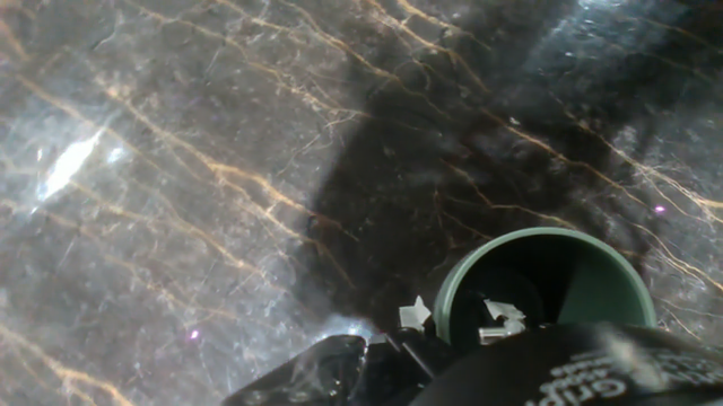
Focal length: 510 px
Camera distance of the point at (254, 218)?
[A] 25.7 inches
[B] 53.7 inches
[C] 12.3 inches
[C]

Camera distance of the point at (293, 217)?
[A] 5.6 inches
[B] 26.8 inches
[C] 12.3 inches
[C]

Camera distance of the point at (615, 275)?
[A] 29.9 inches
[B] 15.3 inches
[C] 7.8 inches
[C]

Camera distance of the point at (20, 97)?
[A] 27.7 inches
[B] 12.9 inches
[B]

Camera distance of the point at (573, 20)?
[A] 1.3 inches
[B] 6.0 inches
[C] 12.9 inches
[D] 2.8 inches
[C]

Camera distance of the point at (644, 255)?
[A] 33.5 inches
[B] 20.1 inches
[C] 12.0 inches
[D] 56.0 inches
[C]

